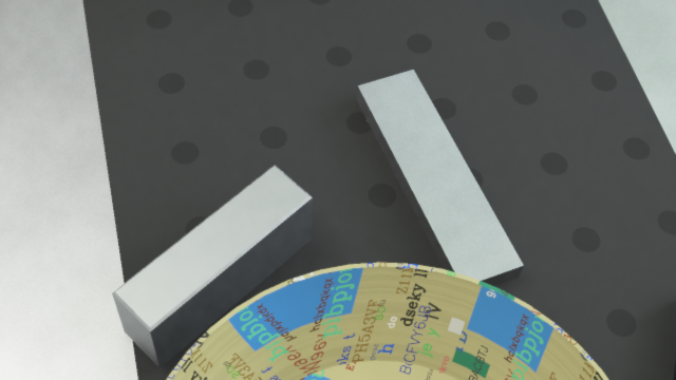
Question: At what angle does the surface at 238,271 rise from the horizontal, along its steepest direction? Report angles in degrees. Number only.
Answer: 90

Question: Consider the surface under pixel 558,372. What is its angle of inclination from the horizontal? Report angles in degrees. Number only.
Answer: 64

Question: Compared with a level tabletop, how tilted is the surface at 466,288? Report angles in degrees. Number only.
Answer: 70

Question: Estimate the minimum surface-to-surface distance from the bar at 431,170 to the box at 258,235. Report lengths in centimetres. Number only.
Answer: 4.0

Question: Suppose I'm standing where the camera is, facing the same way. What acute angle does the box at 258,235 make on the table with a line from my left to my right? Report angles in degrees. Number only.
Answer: 45

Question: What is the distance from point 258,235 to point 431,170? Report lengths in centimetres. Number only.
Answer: 7.7

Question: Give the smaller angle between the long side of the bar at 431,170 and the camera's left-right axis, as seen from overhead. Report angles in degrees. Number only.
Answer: 68

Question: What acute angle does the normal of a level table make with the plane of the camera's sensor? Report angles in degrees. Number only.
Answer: 57

